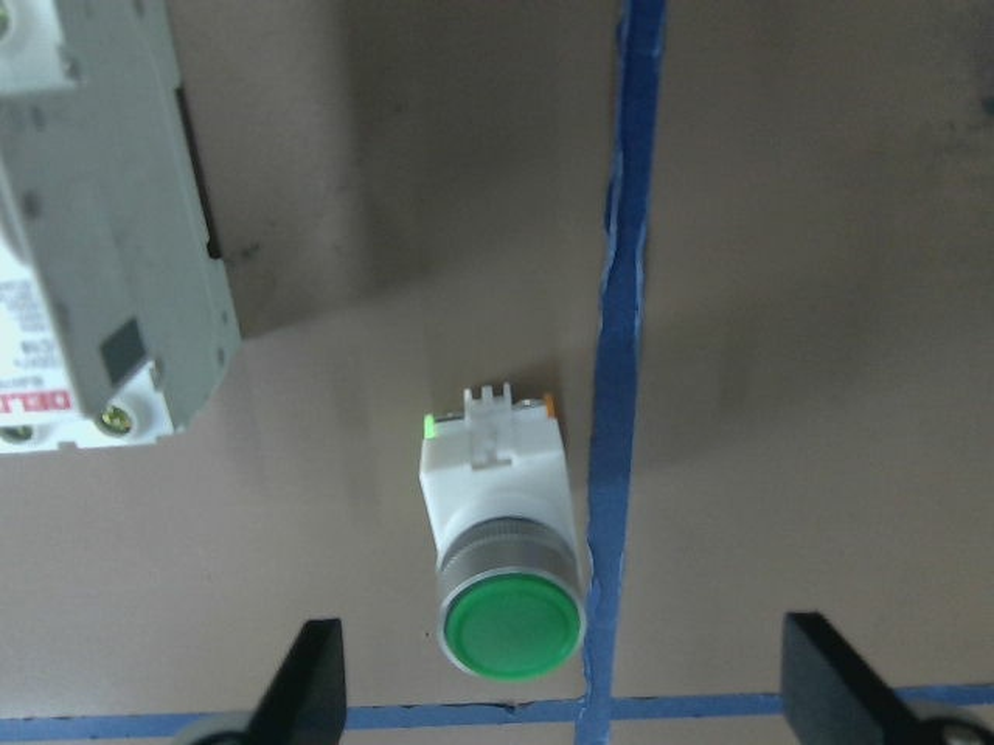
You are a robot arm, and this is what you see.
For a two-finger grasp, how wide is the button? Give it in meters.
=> 0.028
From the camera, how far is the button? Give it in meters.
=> 0.131
